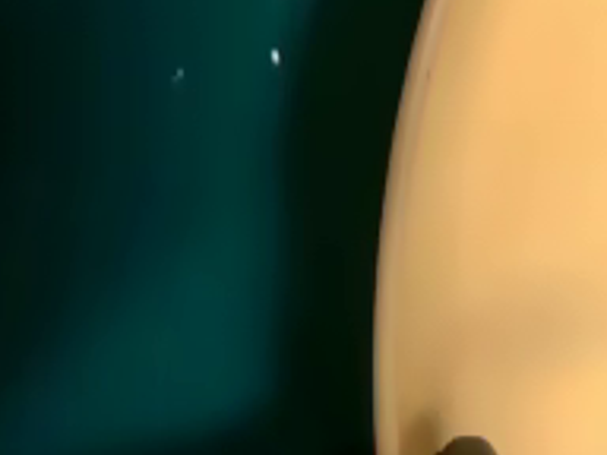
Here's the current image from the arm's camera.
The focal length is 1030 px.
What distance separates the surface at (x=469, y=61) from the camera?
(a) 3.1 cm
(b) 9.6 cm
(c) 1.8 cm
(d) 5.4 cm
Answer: b
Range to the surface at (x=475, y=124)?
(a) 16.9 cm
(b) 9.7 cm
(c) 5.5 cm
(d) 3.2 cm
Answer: b
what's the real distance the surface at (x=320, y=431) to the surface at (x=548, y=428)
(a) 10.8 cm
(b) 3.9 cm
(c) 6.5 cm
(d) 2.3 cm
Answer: d
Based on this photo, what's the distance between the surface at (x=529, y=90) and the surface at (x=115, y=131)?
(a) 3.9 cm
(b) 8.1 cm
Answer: a
